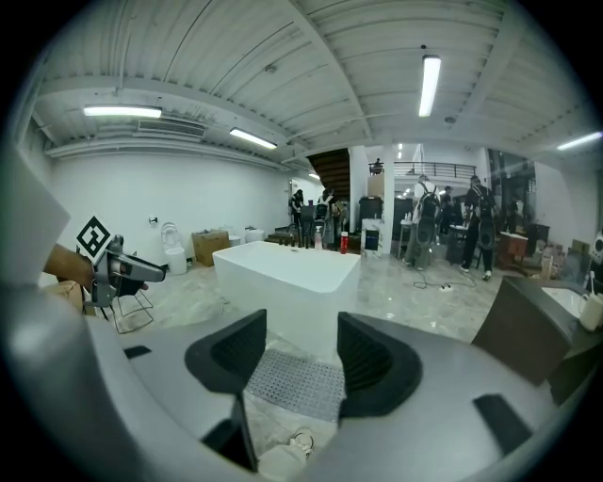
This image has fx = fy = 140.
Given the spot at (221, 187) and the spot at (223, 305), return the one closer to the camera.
The spot at (223, 305)
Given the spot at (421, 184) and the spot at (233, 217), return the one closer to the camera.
The spot at (421, 184)
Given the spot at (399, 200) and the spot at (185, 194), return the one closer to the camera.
The spot at (185, 194)
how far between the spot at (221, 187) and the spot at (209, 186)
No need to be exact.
1 ft
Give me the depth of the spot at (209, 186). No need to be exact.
10 ft
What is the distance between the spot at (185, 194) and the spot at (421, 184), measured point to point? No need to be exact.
15 ft
